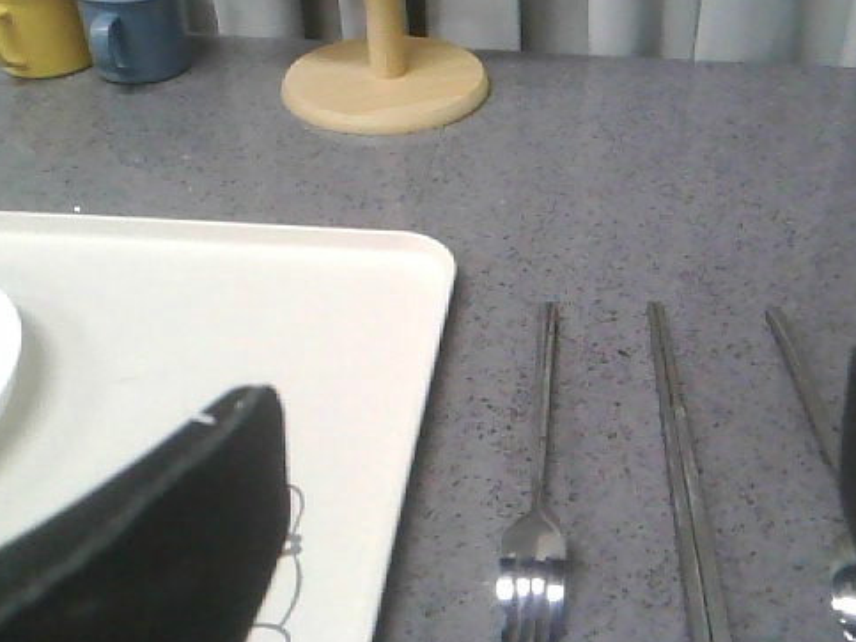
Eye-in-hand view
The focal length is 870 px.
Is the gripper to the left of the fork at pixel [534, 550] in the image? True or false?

False

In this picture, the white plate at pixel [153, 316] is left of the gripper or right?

left

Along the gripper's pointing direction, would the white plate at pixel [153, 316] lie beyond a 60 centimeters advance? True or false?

False

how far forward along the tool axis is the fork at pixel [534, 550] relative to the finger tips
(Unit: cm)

16.2

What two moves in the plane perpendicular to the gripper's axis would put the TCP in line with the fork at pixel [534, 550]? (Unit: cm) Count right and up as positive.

(-1.2, -16.5)

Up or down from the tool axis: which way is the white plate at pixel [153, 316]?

down

